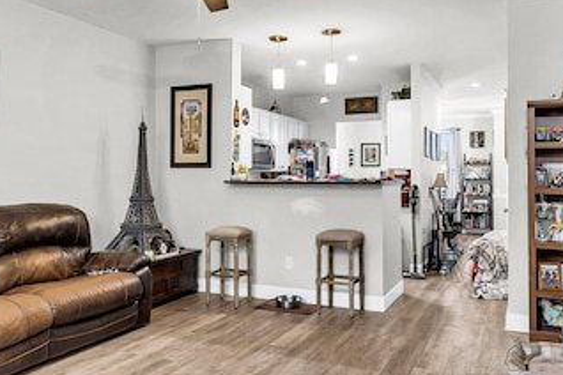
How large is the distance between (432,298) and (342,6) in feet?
9.96

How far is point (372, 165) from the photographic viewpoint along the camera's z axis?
8.44 meters

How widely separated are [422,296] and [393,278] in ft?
1.61

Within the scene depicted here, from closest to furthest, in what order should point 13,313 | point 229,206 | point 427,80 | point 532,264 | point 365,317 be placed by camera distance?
point 13,313
point 532,264
point 365,317
point 229,206
point 427,80

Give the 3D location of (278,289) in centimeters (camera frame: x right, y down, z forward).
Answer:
(-3, 100, 547)

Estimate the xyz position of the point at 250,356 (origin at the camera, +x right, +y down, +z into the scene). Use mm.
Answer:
(-214, 1139, 3764)

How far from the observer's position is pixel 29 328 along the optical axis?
10.8 ft

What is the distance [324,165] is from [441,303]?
14.2 ft

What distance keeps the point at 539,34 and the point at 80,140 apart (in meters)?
4.00

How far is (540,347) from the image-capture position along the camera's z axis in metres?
3.53

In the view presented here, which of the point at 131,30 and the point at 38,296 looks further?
the point at 131,30

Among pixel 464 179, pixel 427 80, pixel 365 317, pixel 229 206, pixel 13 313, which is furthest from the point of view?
pixel 464 179

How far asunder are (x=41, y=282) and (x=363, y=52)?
4066 millimetres

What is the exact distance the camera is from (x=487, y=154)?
11.7 metres

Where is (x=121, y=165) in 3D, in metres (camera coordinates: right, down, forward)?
(-1.64, -0.23, 5.52)

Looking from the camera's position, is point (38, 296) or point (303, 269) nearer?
point (38, 296)

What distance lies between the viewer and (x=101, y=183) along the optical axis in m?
5.29

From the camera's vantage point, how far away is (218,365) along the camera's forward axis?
3.58m

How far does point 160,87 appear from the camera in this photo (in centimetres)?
595

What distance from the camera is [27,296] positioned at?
11.5 ft

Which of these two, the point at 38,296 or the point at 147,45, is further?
the point at 147,45

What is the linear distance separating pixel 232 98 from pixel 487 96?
5.31 meters

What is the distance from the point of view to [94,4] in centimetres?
445
